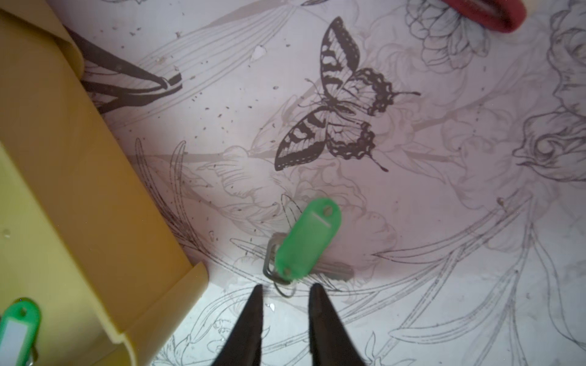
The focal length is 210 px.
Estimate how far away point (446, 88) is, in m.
0.119
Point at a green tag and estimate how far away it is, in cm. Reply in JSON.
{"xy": [310, 237], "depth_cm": 11.4}
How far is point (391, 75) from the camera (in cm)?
12.1
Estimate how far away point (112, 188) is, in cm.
10.4
